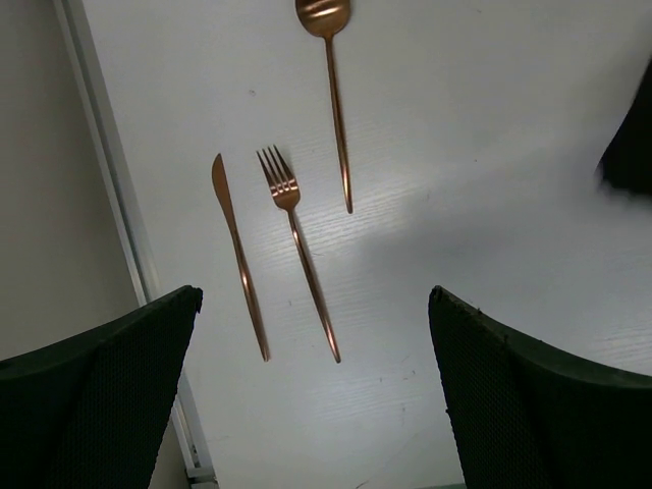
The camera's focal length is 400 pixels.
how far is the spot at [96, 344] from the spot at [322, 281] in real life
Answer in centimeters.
30.0
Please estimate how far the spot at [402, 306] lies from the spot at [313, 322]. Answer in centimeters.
8.8
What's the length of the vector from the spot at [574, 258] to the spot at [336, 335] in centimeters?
22.1
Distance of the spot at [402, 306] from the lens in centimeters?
37.3
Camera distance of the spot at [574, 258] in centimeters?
33.8
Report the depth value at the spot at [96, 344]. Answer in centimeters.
9.0
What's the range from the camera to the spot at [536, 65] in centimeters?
33.2
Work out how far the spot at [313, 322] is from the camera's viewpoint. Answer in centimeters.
39.2
